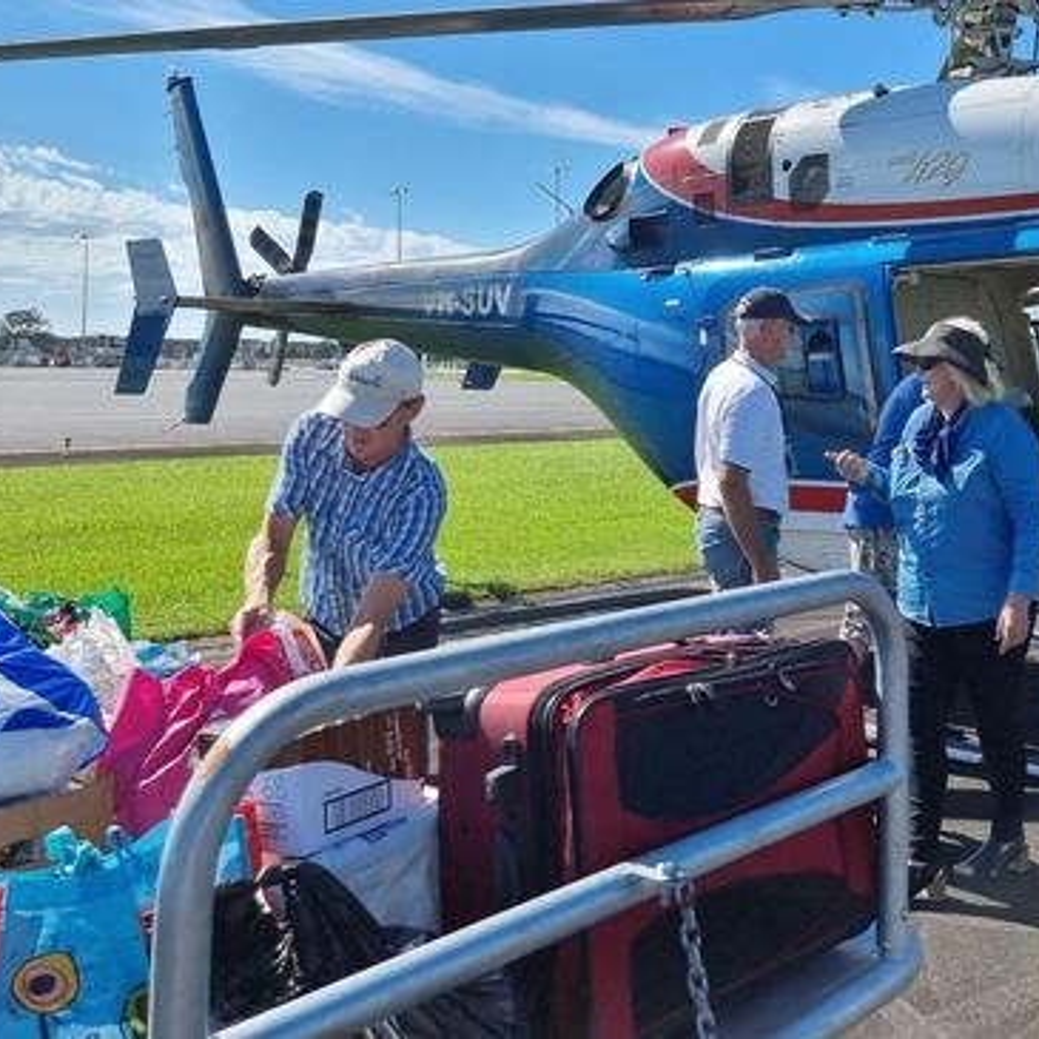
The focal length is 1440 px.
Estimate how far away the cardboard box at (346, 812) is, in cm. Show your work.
Opposite edges: (263, 844), (422, 783)
True span ≈ 26.8 cm
Apparent span = √((422 - 263)² + (844 - 783)²) = 170 px
Distance from the camera = focal length × true span / apparent span = 1440 × 26.8 / 170 = 227.0 cm
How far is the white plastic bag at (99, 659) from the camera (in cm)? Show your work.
Opposite edges: (50, 626), (118, 709)
True span ≈ 27.1 cm
Apparent span = √((118 - 50)² + (709 - 626)²) = 107 px
Distance from the camera = focal length × true span / apparent span = 1440 × 27.1 / 107 = 364.7 cm
